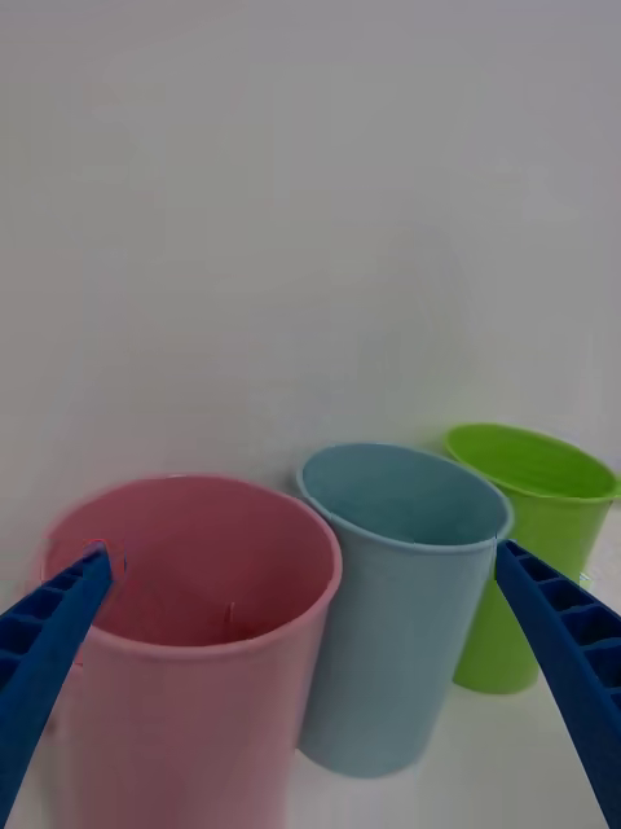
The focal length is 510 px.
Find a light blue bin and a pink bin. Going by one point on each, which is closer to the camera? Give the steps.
Light blue bin: at (388, 648), depth ≈ 35.2 cm
Pink bin: at (181, 700), depth ≈ 23.0 cm
Depths: 23.0 < 35.2
Answer: pink bin
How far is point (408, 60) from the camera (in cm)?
36.8
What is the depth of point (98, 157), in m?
0.29
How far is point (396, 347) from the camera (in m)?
0.45
